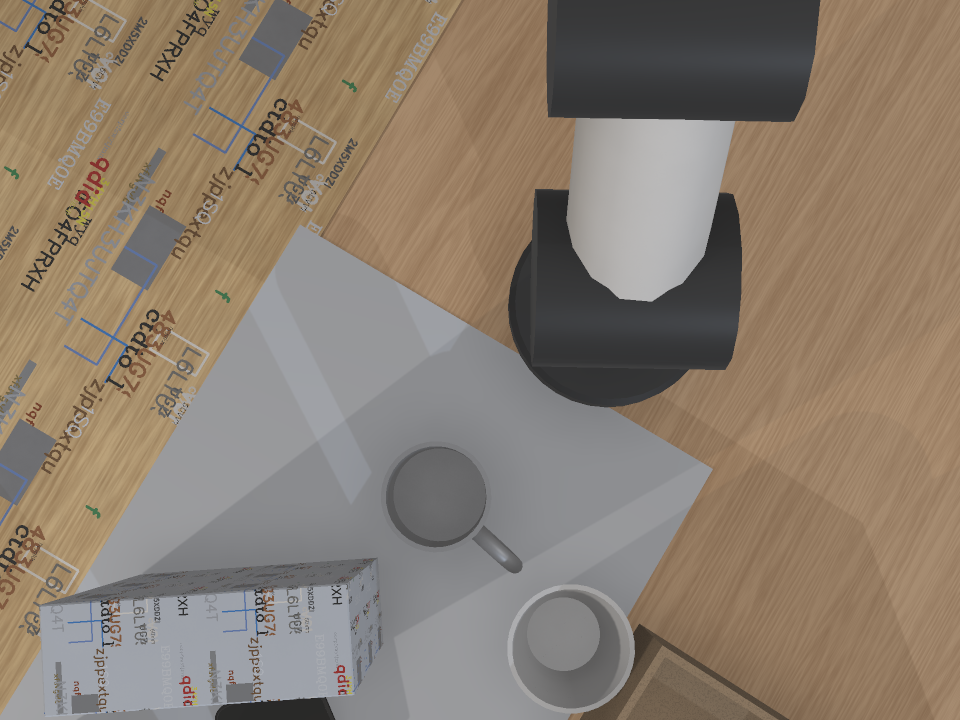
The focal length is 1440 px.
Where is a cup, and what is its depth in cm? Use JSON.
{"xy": [571, 648], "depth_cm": 94.3}
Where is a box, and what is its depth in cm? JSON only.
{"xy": [212, 638], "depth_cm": 72.8}
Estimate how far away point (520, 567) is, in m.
0.896
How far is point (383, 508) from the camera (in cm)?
87.3
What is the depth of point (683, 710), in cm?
94.1
